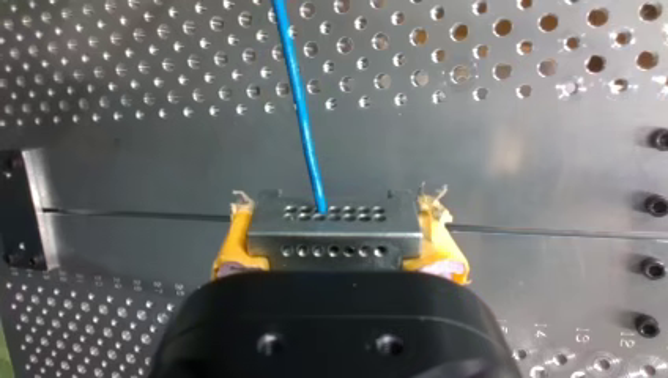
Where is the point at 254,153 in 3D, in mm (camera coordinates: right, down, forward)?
(-48, -25, 293)

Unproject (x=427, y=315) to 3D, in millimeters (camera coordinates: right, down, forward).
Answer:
(16, 20, 77)

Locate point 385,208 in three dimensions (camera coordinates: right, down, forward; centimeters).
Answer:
(1.4, 0.4, 12.5)

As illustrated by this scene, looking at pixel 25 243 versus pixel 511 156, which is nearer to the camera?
pixel 511 156

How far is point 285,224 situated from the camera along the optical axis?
12.0 cm

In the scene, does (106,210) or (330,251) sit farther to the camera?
(106,210)

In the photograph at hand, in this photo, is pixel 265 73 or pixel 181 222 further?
pixel 181 222

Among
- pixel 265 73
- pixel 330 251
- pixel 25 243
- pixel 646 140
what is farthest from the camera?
pixel 25 243

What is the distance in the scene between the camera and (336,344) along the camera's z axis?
0.07 metres

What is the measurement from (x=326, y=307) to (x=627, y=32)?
20.3 cm

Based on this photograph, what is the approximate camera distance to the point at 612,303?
23.6 cm

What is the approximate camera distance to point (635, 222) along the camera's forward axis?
22.3cm

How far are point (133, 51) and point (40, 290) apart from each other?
0.778 ft

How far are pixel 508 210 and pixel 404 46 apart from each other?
0.10 meters

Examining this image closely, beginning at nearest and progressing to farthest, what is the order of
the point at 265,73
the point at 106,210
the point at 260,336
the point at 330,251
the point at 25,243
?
1. the point at 260,336
2. the point at 330,251
3. the point at 265,73
4. the point at 106,210
5. the point at 25,243

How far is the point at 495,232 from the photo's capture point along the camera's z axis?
0.25 meters

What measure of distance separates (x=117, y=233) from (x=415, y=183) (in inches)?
9.11

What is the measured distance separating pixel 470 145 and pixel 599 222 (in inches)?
2.81

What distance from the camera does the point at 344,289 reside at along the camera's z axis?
0.273 ft

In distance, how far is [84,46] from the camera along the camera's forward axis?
323mm

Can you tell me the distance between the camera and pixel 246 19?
27.6 centimetres

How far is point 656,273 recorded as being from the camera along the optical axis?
22.4 centimetres

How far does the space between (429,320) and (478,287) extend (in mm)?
197
